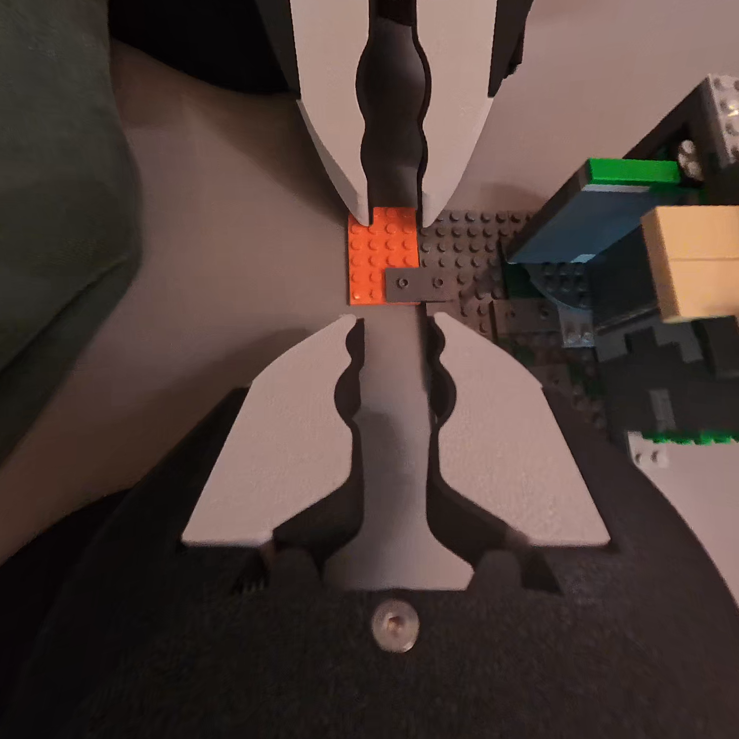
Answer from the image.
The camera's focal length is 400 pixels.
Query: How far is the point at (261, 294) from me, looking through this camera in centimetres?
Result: 18.0 cm, roughly.
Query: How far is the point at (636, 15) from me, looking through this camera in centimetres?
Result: 22.2 cm, roughly.
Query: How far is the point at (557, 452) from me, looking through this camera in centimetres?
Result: 7.7 cm, roughly.
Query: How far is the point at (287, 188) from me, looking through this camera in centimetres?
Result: 18.8 cm, roughly.
